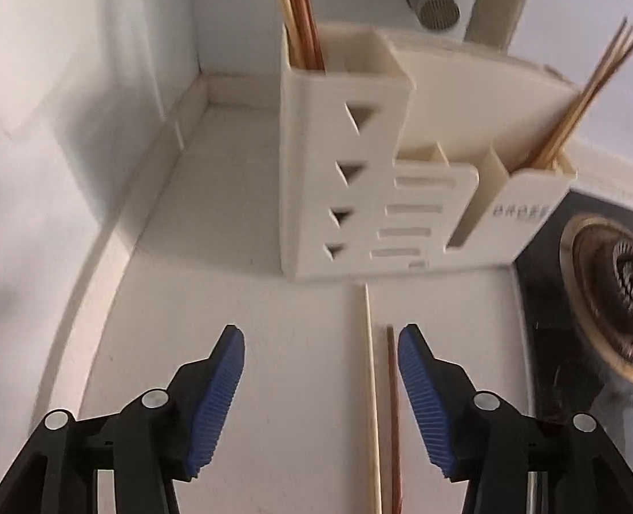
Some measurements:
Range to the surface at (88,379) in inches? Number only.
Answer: 8.2
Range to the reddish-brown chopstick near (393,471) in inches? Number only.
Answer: 7.7
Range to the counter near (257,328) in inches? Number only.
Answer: 9.7
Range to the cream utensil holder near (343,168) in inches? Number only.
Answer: 7.1
